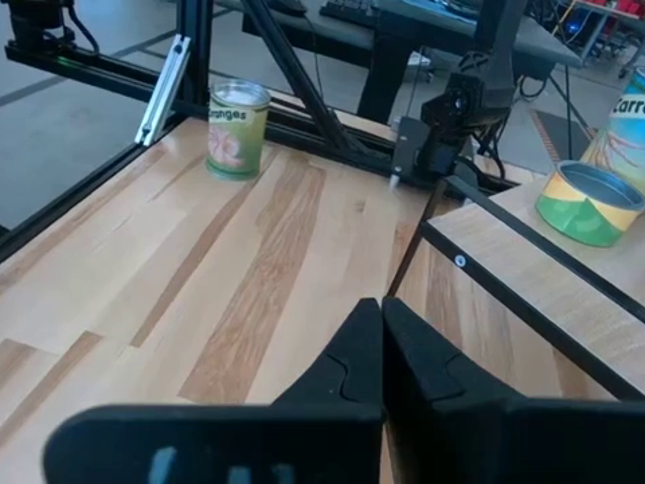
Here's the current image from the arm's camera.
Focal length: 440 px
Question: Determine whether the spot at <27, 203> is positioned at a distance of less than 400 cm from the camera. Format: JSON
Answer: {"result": true}

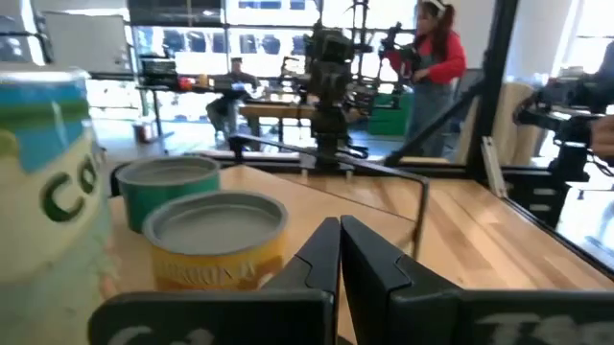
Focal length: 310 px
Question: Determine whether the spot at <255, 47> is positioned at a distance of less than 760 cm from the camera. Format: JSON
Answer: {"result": true}

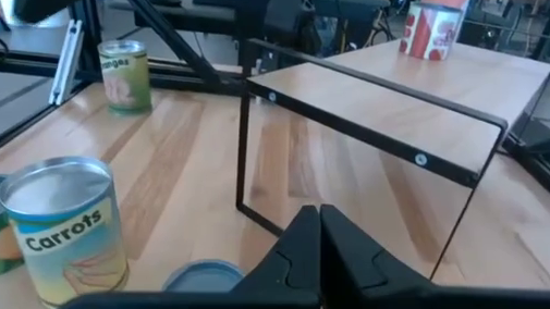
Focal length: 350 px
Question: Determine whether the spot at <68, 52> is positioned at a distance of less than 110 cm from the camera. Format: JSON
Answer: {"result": true}

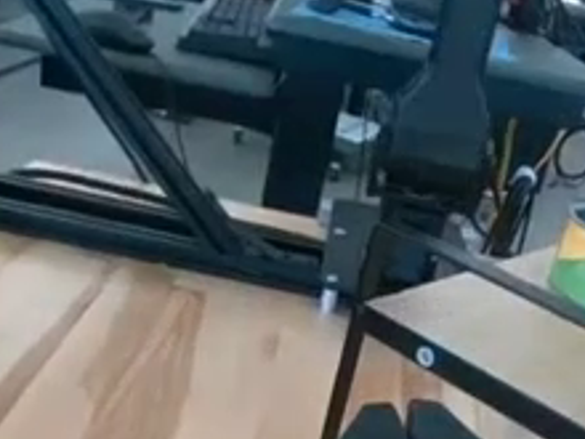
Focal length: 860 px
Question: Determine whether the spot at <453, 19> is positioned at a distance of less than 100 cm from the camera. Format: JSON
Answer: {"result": true}

